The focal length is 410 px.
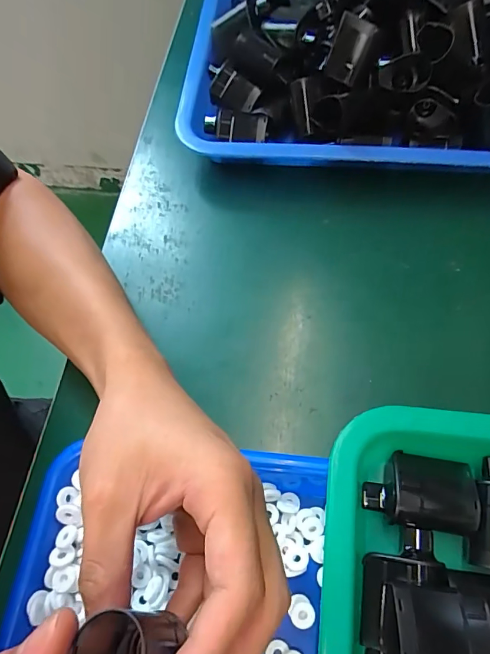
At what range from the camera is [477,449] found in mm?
206

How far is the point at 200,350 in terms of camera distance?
30.4cm

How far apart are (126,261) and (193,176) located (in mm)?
102

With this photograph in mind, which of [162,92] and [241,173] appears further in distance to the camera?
[162,92]

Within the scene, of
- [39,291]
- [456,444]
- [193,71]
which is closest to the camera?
[456,444]

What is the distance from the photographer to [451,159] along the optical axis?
326 millimetres

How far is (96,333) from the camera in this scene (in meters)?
0.225

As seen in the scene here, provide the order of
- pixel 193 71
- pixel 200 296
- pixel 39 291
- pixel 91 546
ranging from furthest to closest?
pixel 193 71 > pixel 200 296 > pixel 39 291 > pixel 91 546

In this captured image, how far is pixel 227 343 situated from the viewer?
1.006 ft

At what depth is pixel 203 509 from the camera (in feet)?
0.470

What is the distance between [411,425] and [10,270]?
27.2 centimetres

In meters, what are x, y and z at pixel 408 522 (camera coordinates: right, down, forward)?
(0.083, 0.100, 0.196)

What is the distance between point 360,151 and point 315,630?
12.98 inches

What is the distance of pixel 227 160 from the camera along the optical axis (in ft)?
1.234

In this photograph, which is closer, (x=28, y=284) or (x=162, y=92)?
(x=28, y=284)

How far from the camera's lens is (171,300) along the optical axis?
327 millimetres

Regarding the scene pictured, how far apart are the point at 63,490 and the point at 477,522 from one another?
228 mm

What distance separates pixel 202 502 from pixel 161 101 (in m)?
0.410

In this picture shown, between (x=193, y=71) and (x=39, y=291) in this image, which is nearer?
(x=39, y=291)

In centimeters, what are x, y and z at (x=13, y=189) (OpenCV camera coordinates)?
(-15.7, -9.1, 30.4)

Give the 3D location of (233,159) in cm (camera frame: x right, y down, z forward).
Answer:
(-0.8, -13.8, 37.1)

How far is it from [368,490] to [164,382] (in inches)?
4.70

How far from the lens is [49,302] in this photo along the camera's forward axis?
0.265 meters
